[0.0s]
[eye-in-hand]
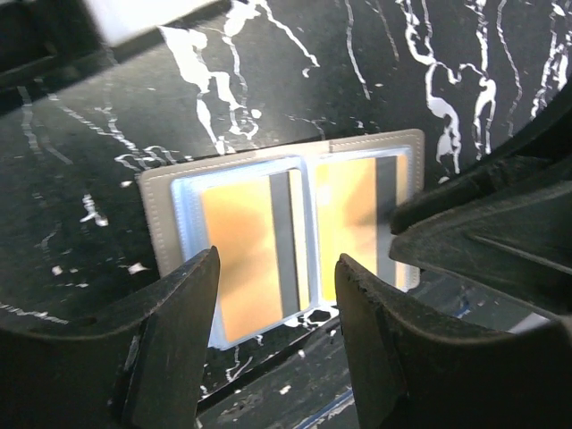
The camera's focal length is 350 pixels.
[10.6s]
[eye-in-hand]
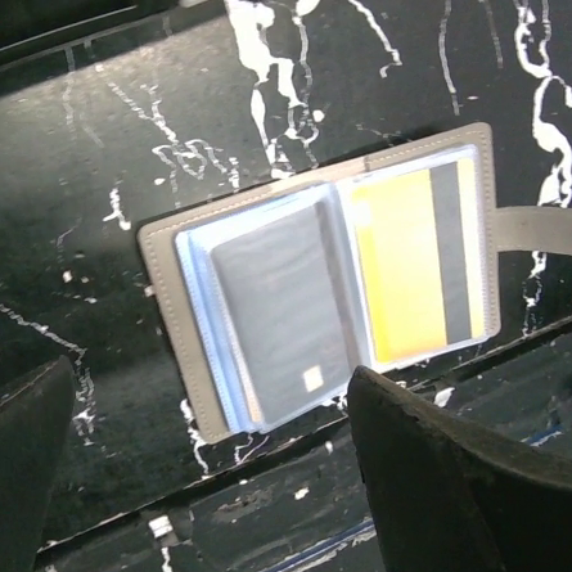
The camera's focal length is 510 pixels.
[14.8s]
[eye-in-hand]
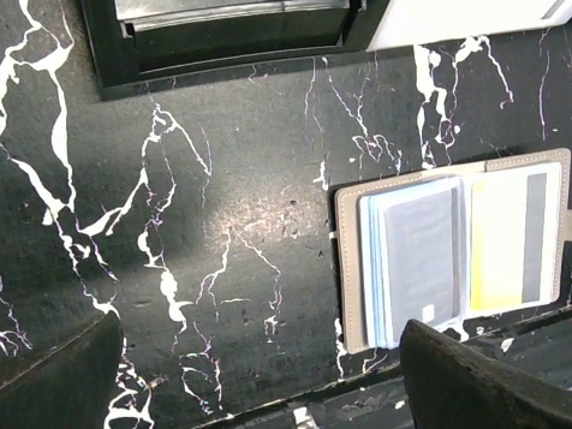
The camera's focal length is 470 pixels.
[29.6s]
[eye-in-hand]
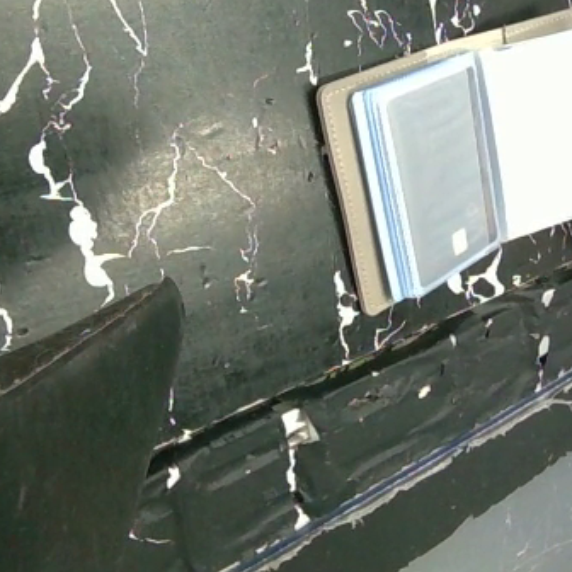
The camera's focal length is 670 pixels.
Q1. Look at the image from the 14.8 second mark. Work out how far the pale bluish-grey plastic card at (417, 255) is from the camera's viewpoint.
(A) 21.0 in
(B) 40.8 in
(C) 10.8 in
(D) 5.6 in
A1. (C) 10.8 in

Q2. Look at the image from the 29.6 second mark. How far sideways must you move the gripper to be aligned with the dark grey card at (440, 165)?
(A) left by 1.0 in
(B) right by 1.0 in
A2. (B) right by 1.0 in

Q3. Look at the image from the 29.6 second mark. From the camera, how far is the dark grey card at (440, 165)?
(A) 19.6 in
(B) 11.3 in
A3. (B) 11.3 in

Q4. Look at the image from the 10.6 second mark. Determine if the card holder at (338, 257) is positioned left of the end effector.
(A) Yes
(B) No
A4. (B) No

